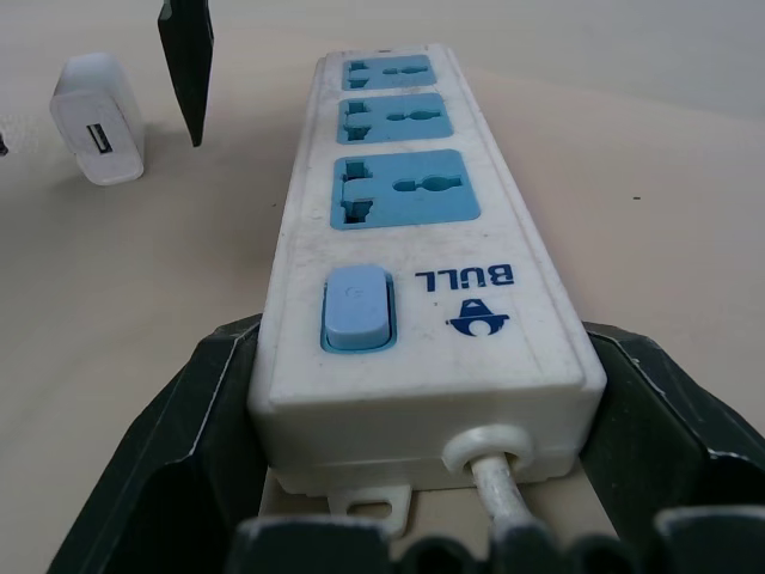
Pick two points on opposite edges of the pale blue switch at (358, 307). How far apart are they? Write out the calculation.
Actual size ≈ 1.1 cm
Edges: (325, 307), (389, 307)
Apparent size = 389 - 325 = 64 px
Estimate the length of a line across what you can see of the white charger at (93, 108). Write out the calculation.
Actual size ≈ 5.6 cm
Edges: (75, 58), (121, 182)
Apparent size = √((121 - 75)² + (182 - 58)²) = 132 px
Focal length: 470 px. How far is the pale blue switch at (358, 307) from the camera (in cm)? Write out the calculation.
Distance from the camera = focal length × actual size / apparent size = 470 × 1.1 / 64 = 8.1 cm
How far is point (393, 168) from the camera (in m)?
0.12
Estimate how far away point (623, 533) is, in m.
0.07
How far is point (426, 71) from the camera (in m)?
0.17
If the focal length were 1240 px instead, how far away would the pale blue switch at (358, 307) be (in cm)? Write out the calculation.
Distance from the camera = focal length × actual size / apparent size = 1240 × 1.1 / 64 = 21.3 cm
